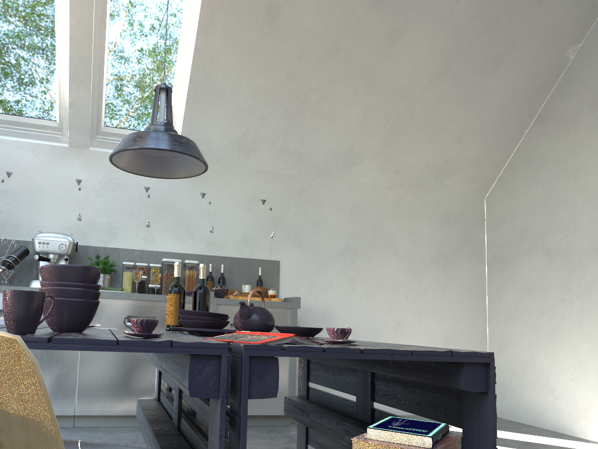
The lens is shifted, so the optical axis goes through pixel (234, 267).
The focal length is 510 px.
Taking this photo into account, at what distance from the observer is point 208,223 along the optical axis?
4.86m

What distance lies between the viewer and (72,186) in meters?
4.57

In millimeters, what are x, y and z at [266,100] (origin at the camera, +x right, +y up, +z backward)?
(285, 1496, -4573)

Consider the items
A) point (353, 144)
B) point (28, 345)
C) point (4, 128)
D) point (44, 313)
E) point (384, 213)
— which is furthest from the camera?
point (384, 213)

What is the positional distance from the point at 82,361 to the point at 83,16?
264cm

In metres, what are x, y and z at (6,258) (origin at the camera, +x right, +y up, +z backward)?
(-1.81, 0.07, -4.04)

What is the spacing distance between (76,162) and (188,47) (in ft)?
4.66

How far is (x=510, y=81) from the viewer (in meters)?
4.79

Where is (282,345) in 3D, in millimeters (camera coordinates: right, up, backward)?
(123, -209, -1378)

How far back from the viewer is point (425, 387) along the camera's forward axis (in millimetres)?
1806

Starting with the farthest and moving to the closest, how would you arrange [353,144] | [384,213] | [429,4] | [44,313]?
[384,213] → [353,144] → [429,4] → [44,313]

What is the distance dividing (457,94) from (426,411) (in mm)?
3958

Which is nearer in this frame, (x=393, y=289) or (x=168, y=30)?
(x=168, y=30)

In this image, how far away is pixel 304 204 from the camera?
5.13 meters

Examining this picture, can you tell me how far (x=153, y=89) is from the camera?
4.53 meters

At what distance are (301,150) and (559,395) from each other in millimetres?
3250

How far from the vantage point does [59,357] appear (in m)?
3.90

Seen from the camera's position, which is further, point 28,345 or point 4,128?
point 4,128

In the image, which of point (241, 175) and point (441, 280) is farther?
point (441, 280)

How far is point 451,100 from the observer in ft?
15.9

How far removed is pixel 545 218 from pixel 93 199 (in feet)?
14.0

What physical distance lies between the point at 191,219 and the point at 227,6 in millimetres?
1823

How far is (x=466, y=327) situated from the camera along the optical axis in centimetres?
548
